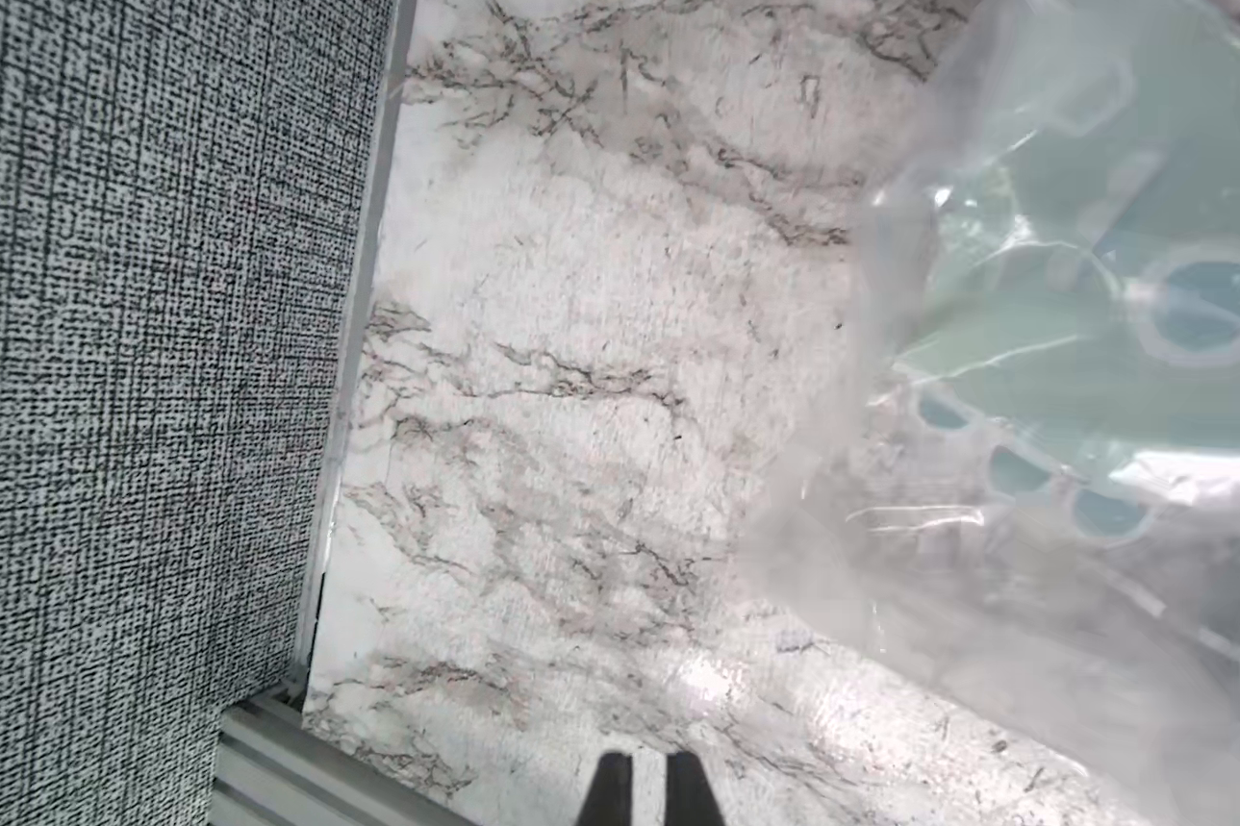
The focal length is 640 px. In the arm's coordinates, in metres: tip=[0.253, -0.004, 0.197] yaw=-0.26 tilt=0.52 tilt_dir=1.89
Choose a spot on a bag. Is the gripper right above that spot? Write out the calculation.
Bag: at (1189, 380)
Spot straight below the gripper: (767, 524)
Gap right in the picture ≈ 0.144 m
Gap up in the picture ≈ 0.057 m
Picture right, in the arm's axes = (cos(yaw), sin(yaw)) = (cos(-0.26), sin(-0.26)) = (0.966, -0.257)
Picture up, in the arm's axes = (-sin(yaw), cos(yaw)) = (0.257, 0.966)
Move = gap right * picture right + gap up * picture up = 0.144 * (0.966, -0.257) + 0.057 * (0.257, 0.966) = (0.154, 0.018) m
New position = tip + move = (0.253, -0.004) + (0.154, 0.018) = (0.407, 0.014) m
Length of the move = sqrt(0.154^2 + 0.018^2) = 0.155 m
Lined up (within 0.02 m)? 0.155 >= 0.02, so no
